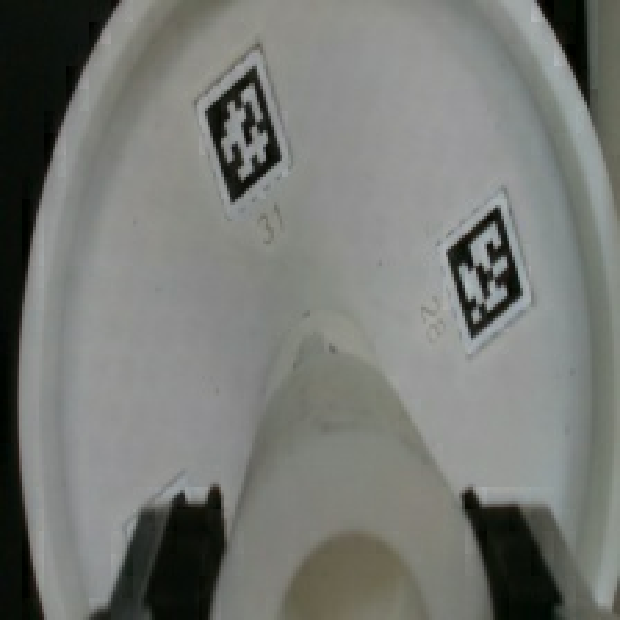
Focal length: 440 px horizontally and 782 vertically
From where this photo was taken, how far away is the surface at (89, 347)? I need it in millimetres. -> 182 mm.
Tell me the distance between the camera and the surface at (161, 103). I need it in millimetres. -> 176 mm.
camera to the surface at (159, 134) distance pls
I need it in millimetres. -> 177 mm.
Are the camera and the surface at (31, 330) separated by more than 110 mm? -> Yes.
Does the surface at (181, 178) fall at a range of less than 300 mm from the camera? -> Yes.
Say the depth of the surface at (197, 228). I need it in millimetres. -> 179 mm.
